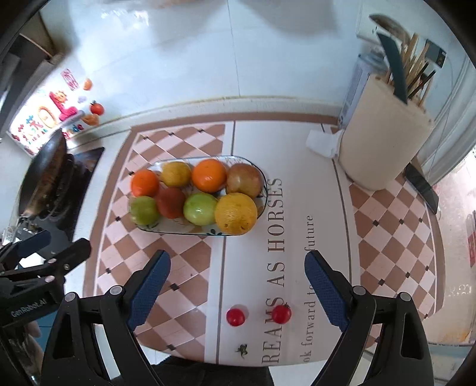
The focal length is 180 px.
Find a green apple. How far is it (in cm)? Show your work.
Pixel: (199, 208)
Edges: (197, 225), (202, 192)
Apparent span = √((202 − 197)² + (225 − 192)²) = 33 px
Real span ≈ 5.3 cm
Depth = focal length × real span ÷ apparent span = 180 × 5.3 ÷ 33 = 28.9 cm
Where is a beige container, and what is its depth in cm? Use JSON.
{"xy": [386, 131], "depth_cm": 20.6}
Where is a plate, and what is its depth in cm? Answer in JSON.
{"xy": [166, 225], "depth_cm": 32.2}
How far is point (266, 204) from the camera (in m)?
0.336
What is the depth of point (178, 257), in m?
0.309
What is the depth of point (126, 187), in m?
0.388
